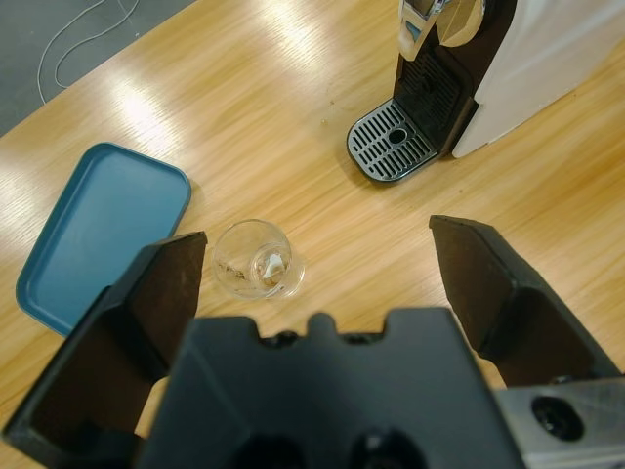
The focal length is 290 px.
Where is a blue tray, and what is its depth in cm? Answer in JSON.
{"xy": [104, 230], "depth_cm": 37.0}
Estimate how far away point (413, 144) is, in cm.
31.2
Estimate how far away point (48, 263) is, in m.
0.372
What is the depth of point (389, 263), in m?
0.319
